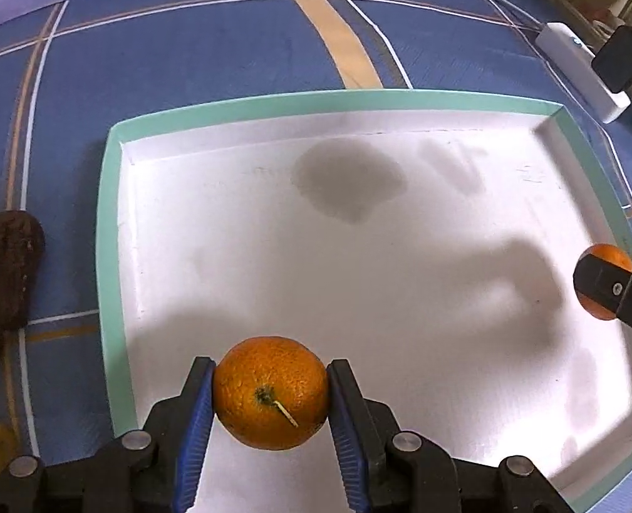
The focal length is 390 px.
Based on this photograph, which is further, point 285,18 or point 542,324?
point 285,18

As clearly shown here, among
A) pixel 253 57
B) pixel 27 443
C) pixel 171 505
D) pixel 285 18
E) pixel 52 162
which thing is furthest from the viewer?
pixel 285 18

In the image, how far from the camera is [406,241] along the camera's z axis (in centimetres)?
18.5

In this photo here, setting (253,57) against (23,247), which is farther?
(253,57)

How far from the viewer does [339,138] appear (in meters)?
0.20

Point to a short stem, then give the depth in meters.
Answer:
(286, 413), 0.098 meters

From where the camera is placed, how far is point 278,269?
0.17m

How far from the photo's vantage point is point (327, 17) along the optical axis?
244mm

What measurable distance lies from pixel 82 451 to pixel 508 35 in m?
0.46

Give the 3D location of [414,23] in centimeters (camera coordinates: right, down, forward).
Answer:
(8.6, -18.8, 26.5)

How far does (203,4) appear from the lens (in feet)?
0.78

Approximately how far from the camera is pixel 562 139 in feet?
0.75

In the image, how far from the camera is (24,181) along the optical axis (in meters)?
0.16

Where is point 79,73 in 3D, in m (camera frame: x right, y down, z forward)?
(-0.147, -0.121, 0.193)

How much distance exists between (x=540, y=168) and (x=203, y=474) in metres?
0.27

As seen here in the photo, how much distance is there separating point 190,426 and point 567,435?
0.646ft

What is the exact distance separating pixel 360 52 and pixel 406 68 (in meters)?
0.03

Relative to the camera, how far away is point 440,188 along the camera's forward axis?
20.2 cm
